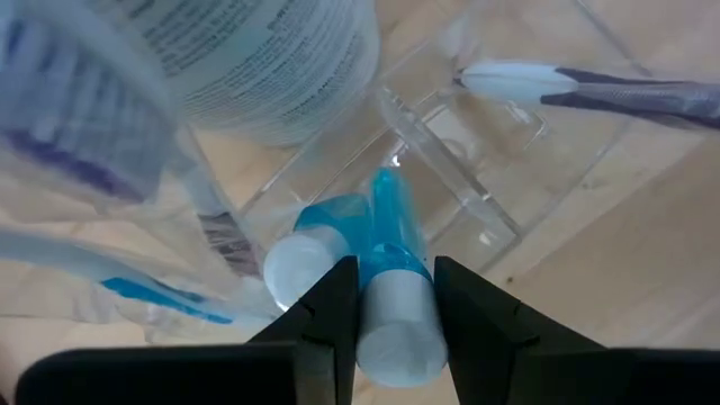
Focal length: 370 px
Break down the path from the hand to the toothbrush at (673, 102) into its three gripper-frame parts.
In the end effector's own frame, reaching the toothbrush at (673, 102) takes a move of 13.3 cm right, 4.3 cm up and 7.7 cm forward.

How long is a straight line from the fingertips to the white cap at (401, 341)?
Distance from the claw tips to the white cap at (401, 341) is estimated at 3.2 cm.

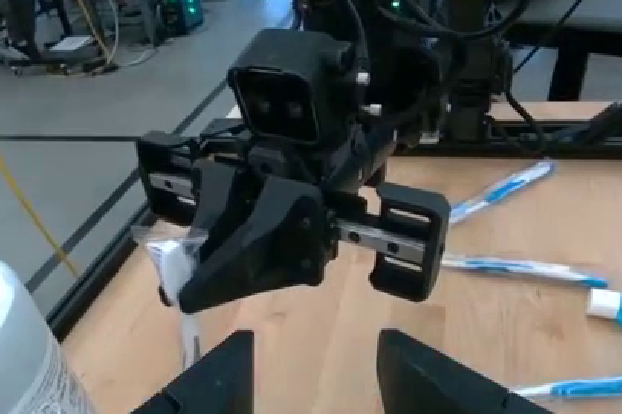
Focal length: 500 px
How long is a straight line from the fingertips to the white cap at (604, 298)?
Distance from the claw tips to the white cap at (604, 298) is estimated at 40.1 cm.

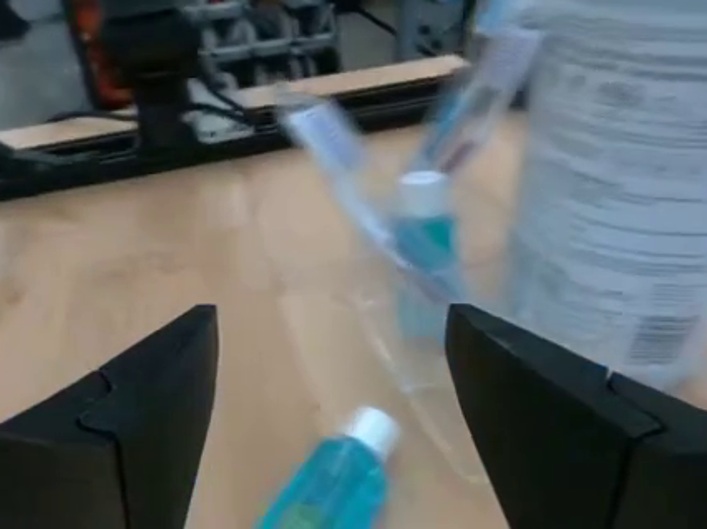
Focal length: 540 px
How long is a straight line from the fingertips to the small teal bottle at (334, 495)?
Distance from the claw tips to the small teal bottle at (334, 495) is estimated at 14.7 cm.

